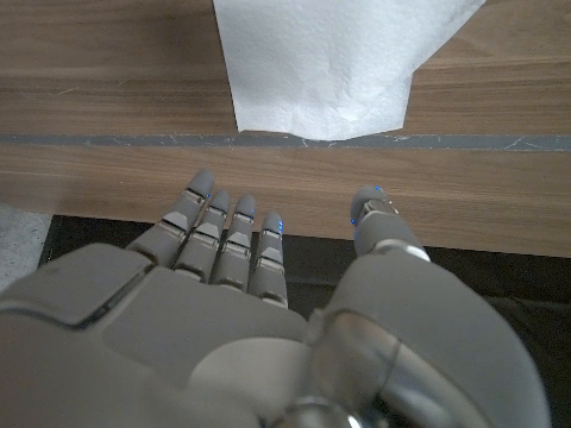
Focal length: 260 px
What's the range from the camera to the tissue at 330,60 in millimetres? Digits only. 188
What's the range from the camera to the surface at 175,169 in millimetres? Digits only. 328
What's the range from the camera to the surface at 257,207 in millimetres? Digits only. 407
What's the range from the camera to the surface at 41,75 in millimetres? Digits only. 209
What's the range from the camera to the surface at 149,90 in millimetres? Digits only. 220
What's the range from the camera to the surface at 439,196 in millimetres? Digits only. 346
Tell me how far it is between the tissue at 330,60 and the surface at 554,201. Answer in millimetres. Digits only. 317
